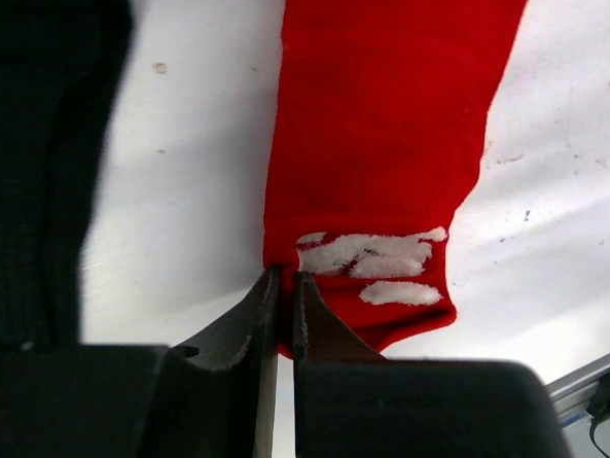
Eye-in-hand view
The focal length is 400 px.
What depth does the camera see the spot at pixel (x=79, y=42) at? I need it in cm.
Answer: 9.5cm
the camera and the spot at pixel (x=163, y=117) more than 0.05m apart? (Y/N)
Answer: Y
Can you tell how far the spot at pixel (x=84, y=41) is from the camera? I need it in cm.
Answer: 9.5cm
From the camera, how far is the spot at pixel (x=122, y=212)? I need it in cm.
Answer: 12.2cm
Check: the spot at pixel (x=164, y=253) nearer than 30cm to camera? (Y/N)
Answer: Y
